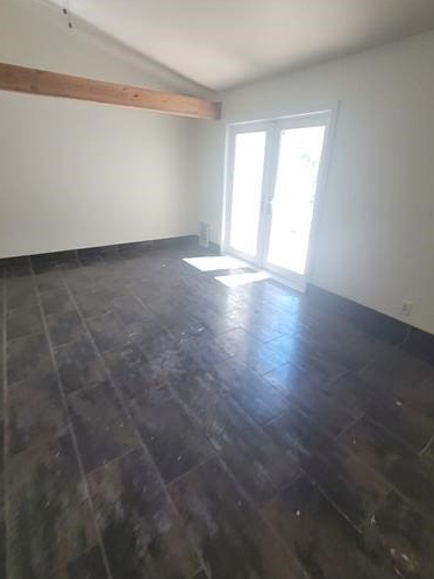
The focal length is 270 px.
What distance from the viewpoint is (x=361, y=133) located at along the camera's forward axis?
95.7 inches

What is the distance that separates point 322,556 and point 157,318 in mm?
1956

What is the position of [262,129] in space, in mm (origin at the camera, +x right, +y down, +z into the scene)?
(603, -2121, 3495)

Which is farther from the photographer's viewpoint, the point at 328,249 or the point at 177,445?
the point at 328,249

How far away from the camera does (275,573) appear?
108 centimetres

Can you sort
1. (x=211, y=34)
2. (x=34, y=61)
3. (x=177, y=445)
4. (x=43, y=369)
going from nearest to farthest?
(x=177, y=445)
(x=43, y=369)
(x=211, y=34)
(x=34, y=61)

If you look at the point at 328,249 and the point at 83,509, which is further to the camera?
the point at 328,249

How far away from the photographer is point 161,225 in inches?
183

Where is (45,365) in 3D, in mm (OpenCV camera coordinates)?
(-1225, 532, 2010)

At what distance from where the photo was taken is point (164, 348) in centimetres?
225

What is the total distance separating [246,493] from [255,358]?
0.98 metres

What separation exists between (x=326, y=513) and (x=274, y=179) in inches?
131

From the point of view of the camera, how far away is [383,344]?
2.49 m

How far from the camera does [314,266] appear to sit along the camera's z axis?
3.13 metres

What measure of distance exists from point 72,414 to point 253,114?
12.3 ft

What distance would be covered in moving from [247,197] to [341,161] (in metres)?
1.63

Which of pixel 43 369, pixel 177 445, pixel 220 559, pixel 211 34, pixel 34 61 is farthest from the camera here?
pixel 34 61

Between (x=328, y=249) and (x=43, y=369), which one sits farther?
(x=328, y=249)

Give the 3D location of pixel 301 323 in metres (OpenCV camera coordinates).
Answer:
(0.84, 0.32, 2.72)

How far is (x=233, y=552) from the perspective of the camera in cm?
112

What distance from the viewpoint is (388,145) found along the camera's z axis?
7.47 feet

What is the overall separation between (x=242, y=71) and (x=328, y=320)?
3029mm

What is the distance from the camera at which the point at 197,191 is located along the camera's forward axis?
4782 millimetres
